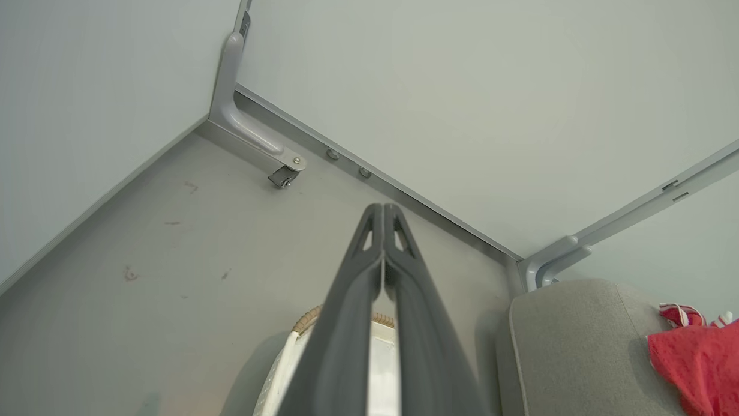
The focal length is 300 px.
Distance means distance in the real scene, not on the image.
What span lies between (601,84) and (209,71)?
0.694m

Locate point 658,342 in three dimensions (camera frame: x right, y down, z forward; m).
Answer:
(0.434, 0.203, 0.412)

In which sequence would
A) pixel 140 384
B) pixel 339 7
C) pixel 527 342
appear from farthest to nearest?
pixel 527 342 > pixel 339 7 > pixel 140 384

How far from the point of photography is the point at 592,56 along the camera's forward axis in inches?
19.04

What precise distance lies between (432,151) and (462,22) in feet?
0.896

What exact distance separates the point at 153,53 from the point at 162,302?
342 millimetres

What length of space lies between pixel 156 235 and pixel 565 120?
2.580 ft

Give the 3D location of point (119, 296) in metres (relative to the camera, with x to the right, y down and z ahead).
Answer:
(-0.353, 0.125, 0.413)

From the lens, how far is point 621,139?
0.578m

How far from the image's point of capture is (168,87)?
386 millimetres

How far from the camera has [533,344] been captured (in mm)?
559

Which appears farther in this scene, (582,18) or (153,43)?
(582,18)

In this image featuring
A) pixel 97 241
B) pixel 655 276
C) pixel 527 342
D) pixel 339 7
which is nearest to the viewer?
pixel 97 241

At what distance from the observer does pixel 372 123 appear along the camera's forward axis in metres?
0.661

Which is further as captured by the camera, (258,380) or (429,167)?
(429,167)

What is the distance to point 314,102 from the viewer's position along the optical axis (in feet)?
2.136

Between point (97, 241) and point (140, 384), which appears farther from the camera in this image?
point (97, 241)

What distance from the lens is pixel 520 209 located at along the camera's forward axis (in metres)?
0.756

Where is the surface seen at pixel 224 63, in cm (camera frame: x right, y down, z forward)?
(-23.9, -24.0, 47.7)

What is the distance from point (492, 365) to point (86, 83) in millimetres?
846

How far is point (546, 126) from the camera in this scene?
0.590 m

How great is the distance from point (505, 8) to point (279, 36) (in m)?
0.416

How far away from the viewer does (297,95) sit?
2.120 ft
